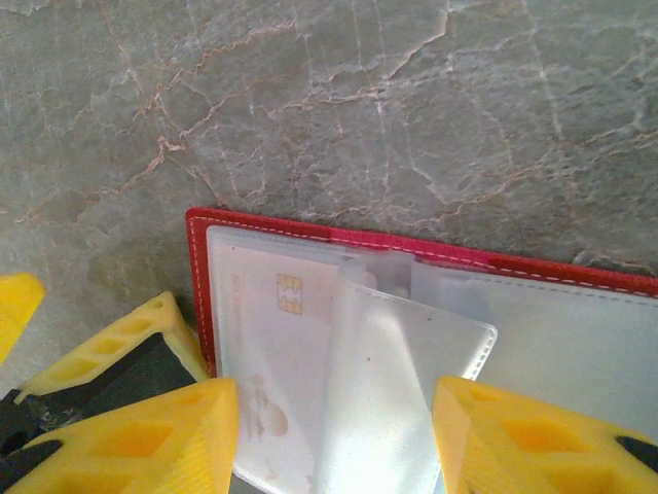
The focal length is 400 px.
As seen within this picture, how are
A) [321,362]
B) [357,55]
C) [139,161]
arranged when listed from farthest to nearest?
[139,161] → [321,362] → [357,55]

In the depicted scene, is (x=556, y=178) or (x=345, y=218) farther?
(x=345, y=218)

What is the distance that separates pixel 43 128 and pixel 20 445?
0.152 meters

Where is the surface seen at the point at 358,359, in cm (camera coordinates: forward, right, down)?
(11.2, 0.7, 3.2)

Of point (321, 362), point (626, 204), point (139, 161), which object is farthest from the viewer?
point (139, 161)

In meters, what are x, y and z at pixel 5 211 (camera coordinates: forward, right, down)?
(0.236, -0.194, -0.019)

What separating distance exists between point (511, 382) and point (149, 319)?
0.380 ft

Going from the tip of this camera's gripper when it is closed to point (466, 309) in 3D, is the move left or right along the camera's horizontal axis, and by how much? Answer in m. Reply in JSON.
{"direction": "right", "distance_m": 0.032}

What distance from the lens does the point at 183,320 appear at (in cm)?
14.7

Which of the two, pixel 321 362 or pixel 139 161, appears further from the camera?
pixel 139 161

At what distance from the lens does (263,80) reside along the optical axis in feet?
0.381

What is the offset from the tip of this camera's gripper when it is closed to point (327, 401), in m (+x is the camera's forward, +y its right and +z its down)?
(0.029, -0.002, 0.013)

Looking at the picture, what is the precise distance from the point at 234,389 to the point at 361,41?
0.289ft

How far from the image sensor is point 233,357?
0.142m

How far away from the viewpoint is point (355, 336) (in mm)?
110

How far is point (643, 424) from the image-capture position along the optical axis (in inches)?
3.32

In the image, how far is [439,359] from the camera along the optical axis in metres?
0.099

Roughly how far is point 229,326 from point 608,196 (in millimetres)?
116

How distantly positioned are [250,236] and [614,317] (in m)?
0.099

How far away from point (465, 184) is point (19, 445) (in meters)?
0.124

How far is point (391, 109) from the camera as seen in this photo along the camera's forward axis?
98mm

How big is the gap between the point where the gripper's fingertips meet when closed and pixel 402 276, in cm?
3.4

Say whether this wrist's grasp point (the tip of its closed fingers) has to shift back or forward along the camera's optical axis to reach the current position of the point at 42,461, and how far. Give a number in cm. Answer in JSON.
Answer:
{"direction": "back", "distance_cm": 3.4}

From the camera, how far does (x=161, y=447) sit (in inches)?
2.49

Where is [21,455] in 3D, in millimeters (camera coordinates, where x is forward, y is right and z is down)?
(61, -48, 32)

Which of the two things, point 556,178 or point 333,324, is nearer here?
point 556,178

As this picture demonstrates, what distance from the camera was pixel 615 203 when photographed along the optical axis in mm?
78
